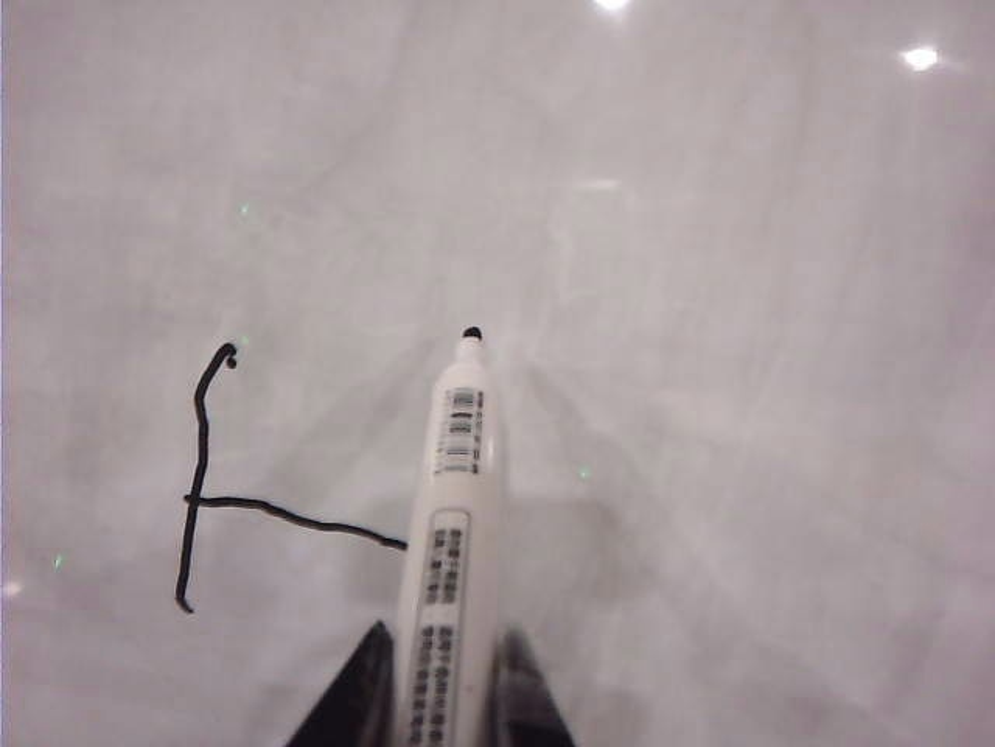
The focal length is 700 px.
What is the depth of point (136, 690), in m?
0.222
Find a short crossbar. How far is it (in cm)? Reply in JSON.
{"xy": [297, 519], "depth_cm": 20.3}
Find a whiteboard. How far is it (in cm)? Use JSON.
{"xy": [747, 312], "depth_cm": 17.8}
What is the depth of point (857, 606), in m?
0.191
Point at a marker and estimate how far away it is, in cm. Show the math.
Position in the image: (453, 545)
Opposite edges: (409, 535), (496, 541)
Span in pixels = sqrt((496 - 409)^2 + (541 - 535)^2) = 87 px
Actual span: about 1.3 cm
Distance from the camera = focal length * actual span / span in pixels = 700 * 1.3 / 87 = 10.5 cm
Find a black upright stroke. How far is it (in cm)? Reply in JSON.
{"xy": [195, 484], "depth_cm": 20.3}
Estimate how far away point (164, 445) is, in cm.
20.2
